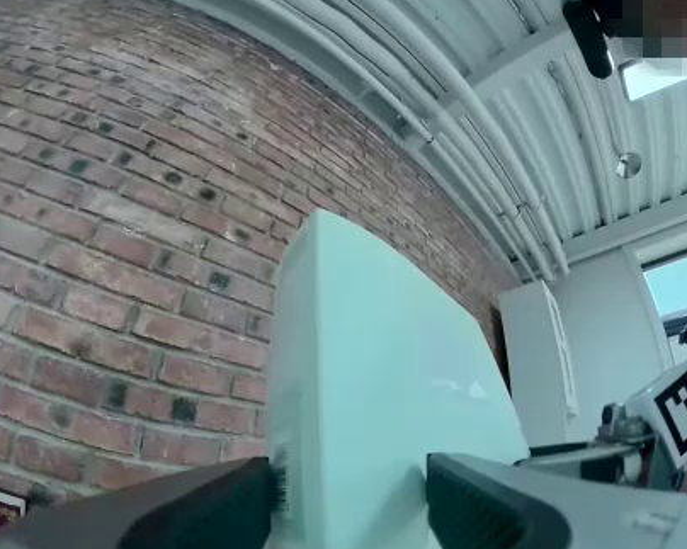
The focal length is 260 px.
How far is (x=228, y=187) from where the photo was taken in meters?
0.547

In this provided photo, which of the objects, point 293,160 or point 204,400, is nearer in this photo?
point 204,400

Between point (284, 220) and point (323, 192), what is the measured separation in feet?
0.634

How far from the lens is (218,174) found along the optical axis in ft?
1.783

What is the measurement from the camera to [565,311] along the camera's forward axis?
1894 mm

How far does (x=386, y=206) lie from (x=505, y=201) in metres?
1.041

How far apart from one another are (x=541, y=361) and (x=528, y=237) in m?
1.092

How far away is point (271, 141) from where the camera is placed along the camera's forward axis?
0.702 m

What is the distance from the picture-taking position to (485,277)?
1472 mm

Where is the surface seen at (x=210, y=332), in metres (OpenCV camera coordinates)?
(-0.228, 0.092, 0.398)

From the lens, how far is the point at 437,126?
1.234 m

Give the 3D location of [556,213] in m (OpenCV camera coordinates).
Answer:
(1.866, -0.622, 1.910)

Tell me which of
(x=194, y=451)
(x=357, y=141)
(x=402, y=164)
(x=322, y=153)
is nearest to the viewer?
(x=194, y=451)

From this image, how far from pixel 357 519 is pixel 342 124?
1.204 metres

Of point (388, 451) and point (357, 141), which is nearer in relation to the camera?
point (388, 451)

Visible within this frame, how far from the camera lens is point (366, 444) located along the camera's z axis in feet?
0.261

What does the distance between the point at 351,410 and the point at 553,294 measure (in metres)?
2.804

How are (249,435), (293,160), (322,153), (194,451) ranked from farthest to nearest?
(322,153) > (293,160) > (249,435) > (194,451)

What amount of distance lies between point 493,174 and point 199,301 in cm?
161.9

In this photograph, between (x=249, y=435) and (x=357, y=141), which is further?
(x=357, y=141)

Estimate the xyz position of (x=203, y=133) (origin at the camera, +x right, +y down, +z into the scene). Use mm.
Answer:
(-333, -354, 561)

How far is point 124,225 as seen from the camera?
375 mm

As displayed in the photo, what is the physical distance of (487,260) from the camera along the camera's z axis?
5.386 ft
